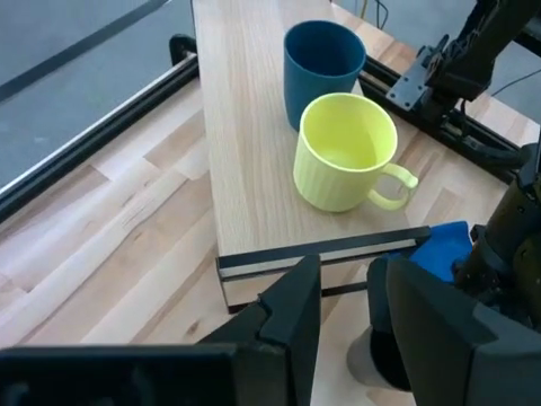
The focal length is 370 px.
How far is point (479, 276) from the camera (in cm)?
26.4
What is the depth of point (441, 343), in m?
0.069
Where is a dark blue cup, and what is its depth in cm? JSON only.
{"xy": [325, 52], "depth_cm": 38.5}
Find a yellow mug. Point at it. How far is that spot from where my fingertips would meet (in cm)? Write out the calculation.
Where the fingertips would meet: at (355, 270), depth ≈ 11.0 cm
Yellow mug: at (347, 130), depth ≈ 36.2 cm
Forward = object depth − fingertip depth = 36.2 − 11.0 = 25.2 cm
Right of the fingertips ≈ 1.5 cm
Down from the fingertips ≈ -9.4 cm
Total distance = √(forward² + right² + down²) = √(25.2² + 1.5² + (-9.4)²) = 26.9 cm
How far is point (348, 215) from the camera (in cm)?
38.2
